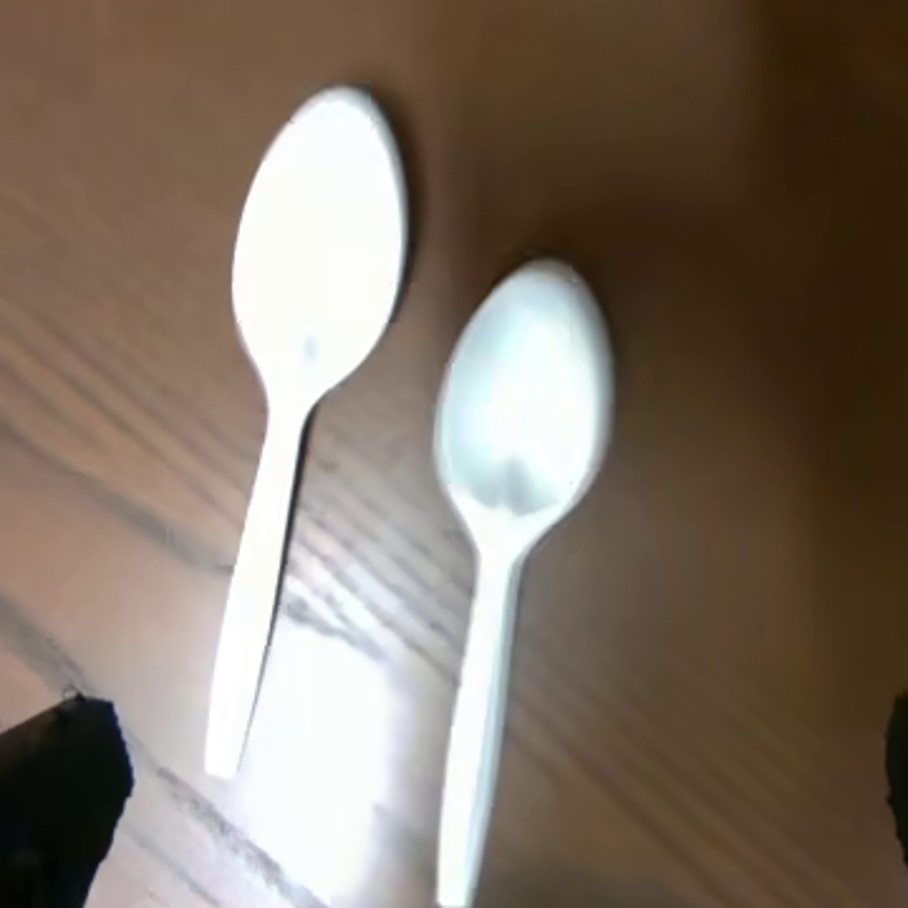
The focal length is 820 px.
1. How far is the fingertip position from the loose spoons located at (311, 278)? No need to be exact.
I estimate 13 cm.
